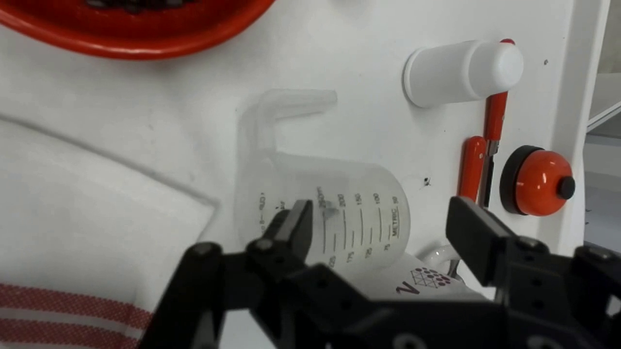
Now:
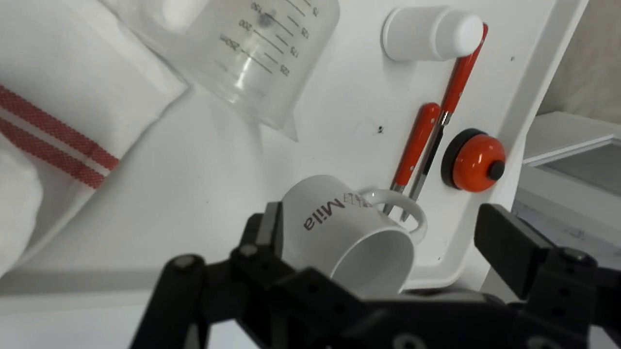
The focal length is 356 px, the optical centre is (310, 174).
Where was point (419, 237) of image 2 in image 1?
hidden
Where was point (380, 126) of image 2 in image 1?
[425, 178]
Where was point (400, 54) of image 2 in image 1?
[430, 100]
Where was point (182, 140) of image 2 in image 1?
hidden
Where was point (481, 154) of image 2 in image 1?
[544, 173]
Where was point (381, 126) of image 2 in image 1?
[426, 178]
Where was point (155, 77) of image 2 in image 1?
[178, 214]
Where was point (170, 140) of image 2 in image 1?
hidden
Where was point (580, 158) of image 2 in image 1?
out of view
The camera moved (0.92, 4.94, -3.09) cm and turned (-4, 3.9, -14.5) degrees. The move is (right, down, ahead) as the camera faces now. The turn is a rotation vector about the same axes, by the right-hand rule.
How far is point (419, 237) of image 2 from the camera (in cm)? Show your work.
In image 1: hidden, so can't triangulate
Depth ≈ 29.1 cm
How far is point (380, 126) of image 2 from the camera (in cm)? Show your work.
In image 1: (425, 178)
Lens distortion: small
Corrected for the turn = (425, 178) rotated by (4, -3.9, 14.5) degrees = (397, 179)
Disparity in y = 179 - 126 = 53 px
Pixels from centre = 179 - 174 = 5 px
Depth = (focal length × move down - pixels from centre × move ahead) / disparity = (356 × 4.94 - 5 × (-3.09)) / 53 = (1758.64 - (-15.45)) / 53 = 1774.09 / 53 = 33.5 cm
